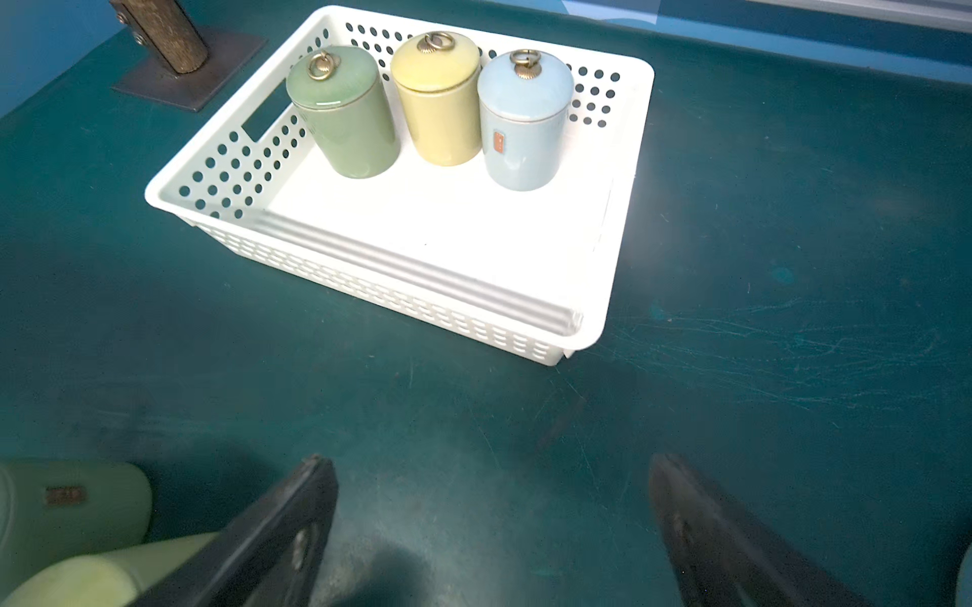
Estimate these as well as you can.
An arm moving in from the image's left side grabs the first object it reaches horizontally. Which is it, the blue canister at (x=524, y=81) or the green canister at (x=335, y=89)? the green canister
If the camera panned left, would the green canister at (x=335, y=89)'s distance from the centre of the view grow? no
